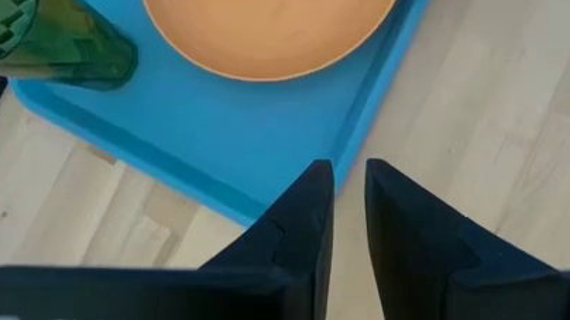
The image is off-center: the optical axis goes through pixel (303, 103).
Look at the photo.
- Determine where the green cup lies with respect to the gripper's fingertips, reporting x, y, z in centimeters with camera axes x right, y down, z forward.
= (-18.0, -6.6, 20.8)
